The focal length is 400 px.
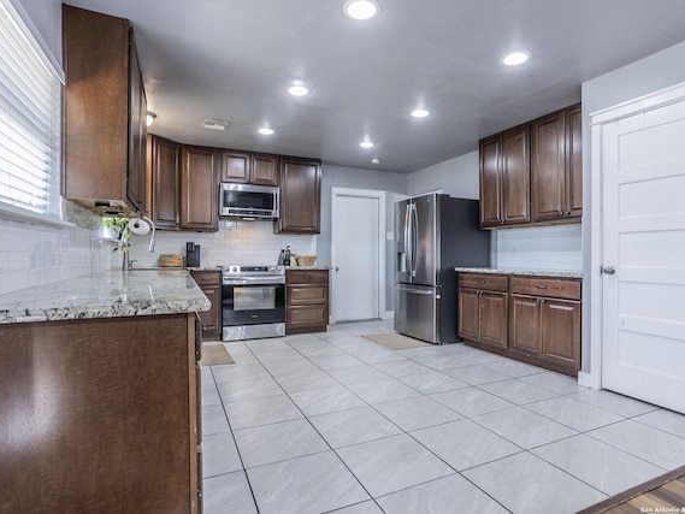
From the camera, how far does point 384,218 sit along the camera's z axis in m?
6.29

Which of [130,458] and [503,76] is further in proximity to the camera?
[503,76]

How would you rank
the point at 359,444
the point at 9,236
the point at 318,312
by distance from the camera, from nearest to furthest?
1. the point at 9,236
2. the point at 359,444
3. the point at 318,312

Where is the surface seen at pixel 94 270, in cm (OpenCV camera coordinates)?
(-180, 10, 298)

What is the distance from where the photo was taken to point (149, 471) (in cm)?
123

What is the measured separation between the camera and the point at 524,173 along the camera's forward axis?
3.87 meters

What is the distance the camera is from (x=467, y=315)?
172 inches

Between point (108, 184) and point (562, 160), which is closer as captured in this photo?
point (108, 184)

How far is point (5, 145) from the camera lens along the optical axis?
1.56m

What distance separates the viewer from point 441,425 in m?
2.33

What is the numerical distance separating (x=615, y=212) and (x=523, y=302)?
1171 millimetres

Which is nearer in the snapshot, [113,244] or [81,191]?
[81,191]

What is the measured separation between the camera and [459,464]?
1.90 meters

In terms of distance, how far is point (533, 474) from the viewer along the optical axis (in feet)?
5.86

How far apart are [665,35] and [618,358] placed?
7.01 feet

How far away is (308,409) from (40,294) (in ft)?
5.48

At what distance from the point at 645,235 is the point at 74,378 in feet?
10.6

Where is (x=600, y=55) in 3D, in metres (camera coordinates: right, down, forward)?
(1.73, -1.35, 2.61)

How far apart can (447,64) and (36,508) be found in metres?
3.07

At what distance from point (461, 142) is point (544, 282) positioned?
207cm

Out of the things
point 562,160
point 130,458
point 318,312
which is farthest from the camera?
point 318,312

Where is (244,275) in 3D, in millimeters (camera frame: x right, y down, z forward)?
(-1161, 216, 4830)

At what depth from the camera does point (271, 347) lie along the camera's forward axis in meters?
4.42
